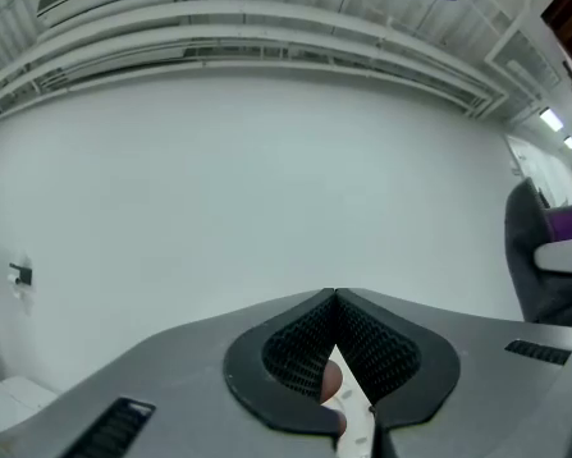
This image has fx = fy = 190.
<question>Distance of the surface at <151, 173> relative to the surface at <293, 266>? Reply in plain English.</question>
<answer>About 0.897 m.</answer>
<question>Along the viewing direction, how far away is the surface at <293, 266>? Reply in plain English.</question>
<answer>0.885 m.</answer>
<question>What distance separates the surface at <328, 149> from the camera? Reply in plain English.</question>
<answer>Around 1.064 m.</answer>
